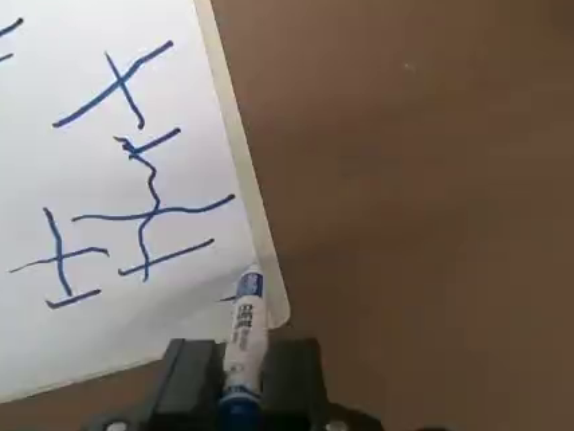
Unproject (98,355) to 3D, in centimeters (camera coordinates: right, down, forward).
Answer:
(-10.3, 7.6, 28.3)

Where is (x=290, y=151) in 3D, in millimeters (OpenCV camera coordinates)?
(2, -33, 269)

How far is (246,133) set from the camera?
0.864ft

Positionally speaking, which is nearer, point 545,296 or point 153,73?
point 153,73

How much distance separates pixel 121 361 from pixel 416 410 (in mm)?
178

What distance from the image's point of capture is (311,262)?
28.6 cm

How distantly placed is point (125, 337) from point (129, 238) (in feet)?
0.187

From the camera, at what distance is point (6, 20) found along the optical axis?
23.4cm

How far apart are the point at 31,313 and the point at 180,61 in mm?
153

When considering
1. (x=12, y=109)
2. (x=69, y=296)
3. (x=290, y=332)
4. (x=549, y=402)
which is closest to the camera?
(x=12, y=109)

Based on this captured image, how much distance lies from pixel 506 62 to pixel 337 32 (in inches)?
3.62

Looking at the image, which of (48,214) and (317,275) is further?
(317,275)

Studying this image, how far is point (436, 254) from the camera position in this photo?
0.968ft

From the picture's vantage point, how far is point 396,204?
28.4cm

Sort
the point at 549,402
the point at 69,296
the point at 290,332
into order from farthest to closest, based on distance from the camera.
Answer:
the point at 549,402 → the point at 290,332 → the point at 69,296

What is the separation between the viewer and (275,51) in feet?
0.837

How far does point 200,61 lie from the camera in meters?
0.251

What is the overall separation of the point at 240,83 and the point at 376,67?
0.228 ft

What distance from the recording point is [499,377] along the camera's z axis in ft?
1.057

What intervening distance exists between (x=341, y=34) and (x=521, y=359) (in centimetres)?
22.2

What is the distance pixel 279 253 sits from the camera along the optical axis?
0.283 meters

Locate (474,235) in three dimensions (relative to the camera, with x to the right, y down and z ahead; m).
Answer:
(0.106, 0.011, 0.295)

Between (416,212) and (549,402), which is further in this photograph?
(549,402)
